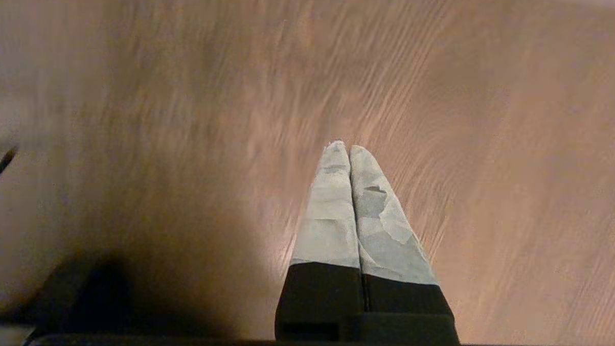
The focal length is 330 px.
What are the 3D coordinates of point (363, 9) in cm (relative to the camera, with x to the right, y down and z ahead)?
(7.7, -22.2, 44.4)

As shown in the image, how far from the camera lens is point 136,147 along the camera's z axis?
1.654 feet

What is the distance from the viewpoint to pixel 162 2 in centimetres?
45.0

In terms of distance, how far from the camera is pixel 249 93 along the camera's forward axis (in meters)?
0.479

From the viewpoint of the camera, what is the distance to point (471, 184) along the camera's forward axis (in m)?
0.516

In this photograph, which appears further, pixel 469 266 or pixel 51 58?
pixel 469 266

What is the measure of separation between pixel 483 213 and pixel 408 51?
0.290 m

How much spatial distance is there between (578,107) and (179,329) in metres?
0.751

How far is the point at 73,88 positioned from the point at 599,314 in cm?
96.8

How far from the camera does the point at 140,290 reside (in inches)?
22.56

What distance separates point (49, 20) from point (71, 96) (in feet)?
0.336

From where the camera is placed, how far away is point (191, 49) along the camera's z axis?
46.5cm

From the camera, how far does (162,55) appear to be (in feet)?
1.535

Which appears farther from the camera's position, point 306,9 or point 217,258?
point 217,258

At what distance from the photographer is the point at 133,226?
0.539m

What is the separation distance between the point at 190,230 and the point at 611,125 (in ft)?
2.226

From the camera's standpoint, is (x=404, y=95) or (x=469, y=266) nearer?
(x=404, y=95)

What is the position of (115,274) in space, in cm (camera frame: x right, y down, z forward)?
(-32.3, 17.2, 56.0)

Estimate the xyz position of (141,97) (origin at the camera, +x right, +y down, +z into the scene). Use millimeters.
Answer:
(-242, -110, 484)

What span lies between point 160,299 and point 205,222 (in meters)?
0.174

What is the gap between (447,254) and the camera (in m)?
0.554
